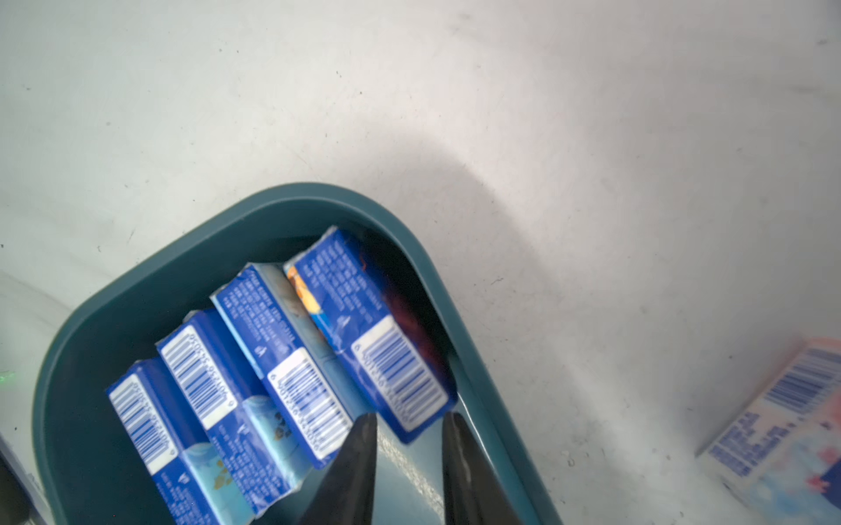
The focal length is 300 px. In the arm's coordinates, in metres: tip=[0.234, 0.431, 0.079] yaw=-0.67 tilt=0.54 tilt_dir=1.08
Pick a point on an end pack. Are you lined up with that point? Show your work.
End pack: pixel (386, 346)
Going straight down, the gripper lands at: (414, 420)
Gap right in the image ≈ -0.010 m
Gap up in the image ≈ 0.024 m
Image right, in the arm's axes = (cos(yaw), sin(yaw)) = (cos(-0.67), sin(-0.67)) = (0.784, -0.621)
Image up, in the arm's axes = (-sin(yaw), cos(yaw)) = (0.621, 0.784)
Move = gap right · image right + gap up · image up = -0.010 · (0.784, -0.621) + 0.024 · (0.621, 0.784) = (0.007, 0.025) m
Goal = tip + move = (0.234, 0.431) + (0.007, 0.025) = (0.241, 0.456) m
Length of the move = √(0.007² + 0.025²) = 0.026 m
Lined up (within 0.02 m)? 0.026 ≥ 0.02, so no
